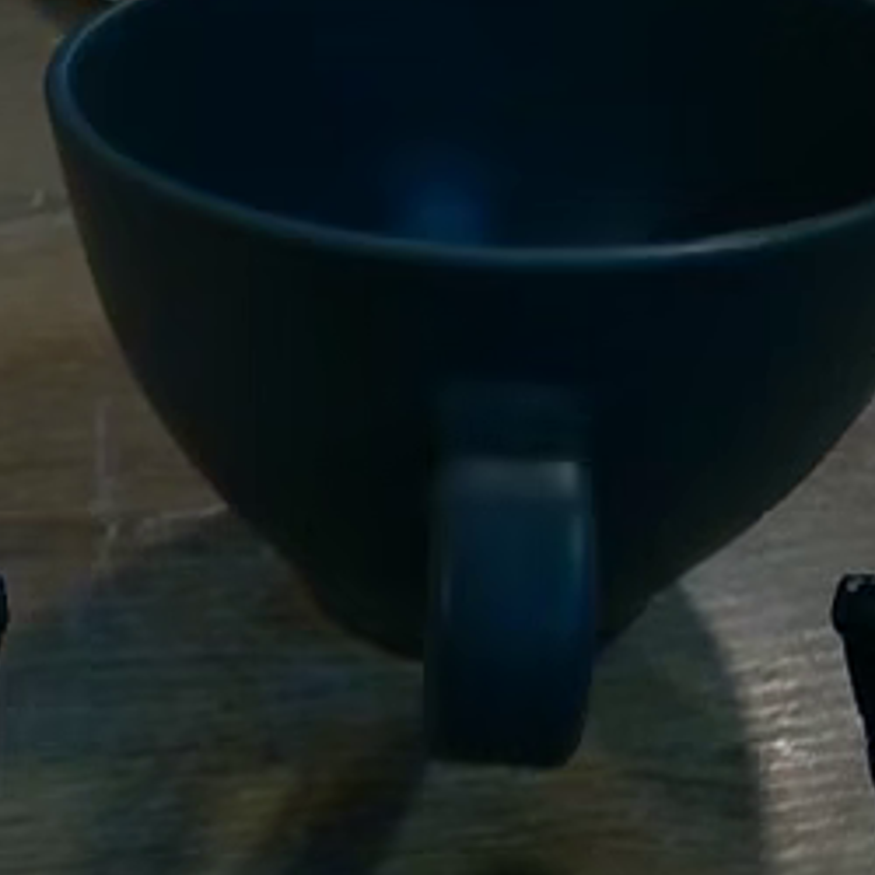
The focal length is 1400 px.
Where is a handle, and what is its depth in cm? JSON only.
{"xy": [512, 516], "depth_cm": 10.4}
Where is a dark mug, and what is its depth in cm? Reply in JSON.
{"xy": [505, 323], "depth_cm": 11.1}
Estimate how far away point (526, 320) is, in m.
0.111
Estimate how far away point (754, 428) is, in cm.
12.6
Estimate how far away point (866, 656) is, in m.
0.105
